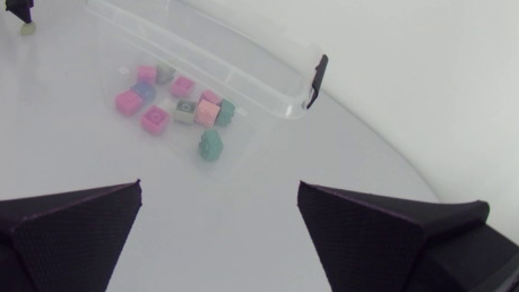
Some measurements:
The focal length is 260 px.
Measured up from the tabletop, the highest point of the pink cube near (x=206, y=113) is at 12 centimeters.
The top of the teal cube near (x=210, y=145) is 8 centimeters above the tabletop.
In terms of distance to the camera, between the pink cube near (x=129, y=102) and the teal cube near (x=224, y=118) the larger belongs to the pink cube.
